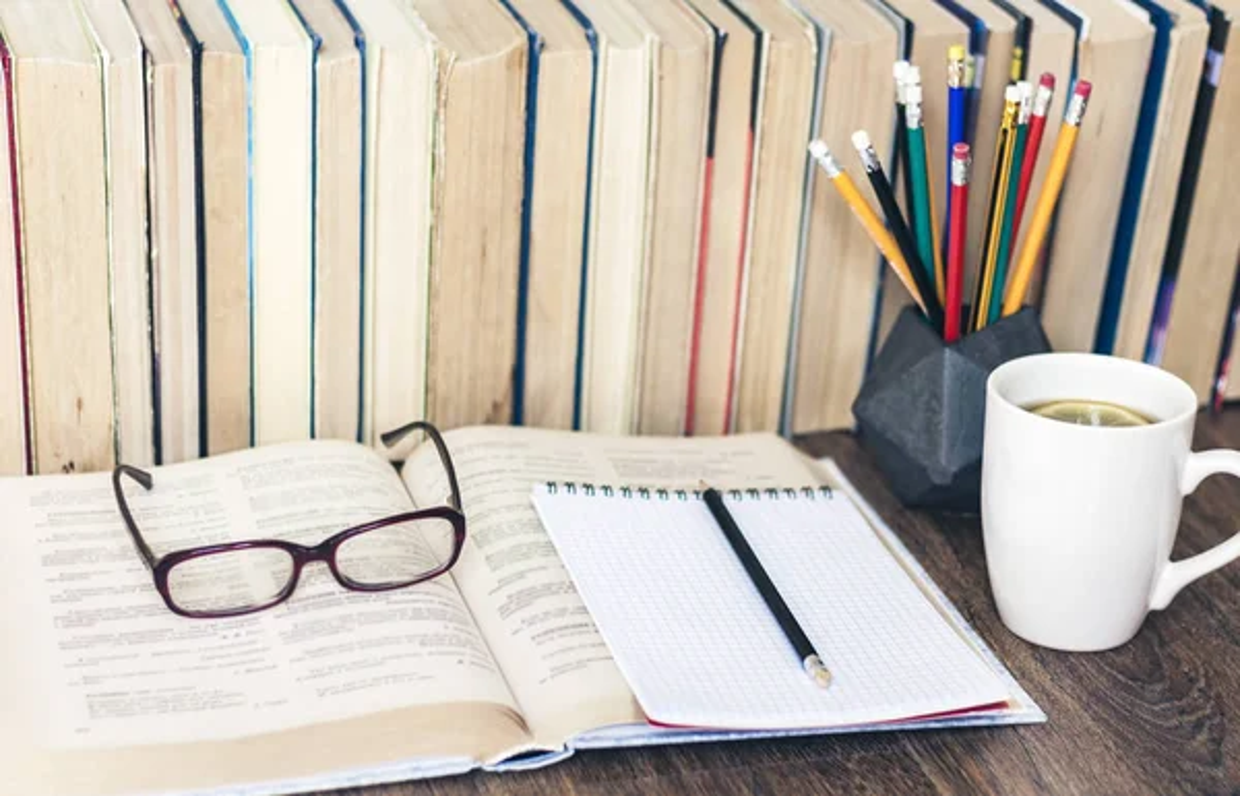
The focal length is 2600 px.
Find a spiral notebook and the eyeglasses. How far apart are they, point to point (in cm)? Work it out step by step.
Spiral notebook: pixel (732, 629), depth ~ 108.3 cm
Eyeglasses: pixel (286, 559), depth ~ 110.8 cm
Offset across the image ~ 19.1 cm
Depth offset = 110.8 - 108.3 = 2.5 cm
Total distance = sqrt(offset across the image**2 + depth offset**2) = sqrt(19.1**2 + 2.5**2) = 19.3 cm
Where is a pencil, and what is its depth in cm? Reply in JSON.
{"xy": [995, 207], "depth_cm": 116.8}
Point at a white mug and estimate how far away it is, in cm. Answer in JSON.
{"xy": [1090, 499], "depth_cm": 106.6}
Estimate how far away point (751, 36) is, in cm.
118.0
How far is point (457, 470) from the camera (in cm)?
118.6
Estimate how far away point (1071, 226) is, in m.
1.252
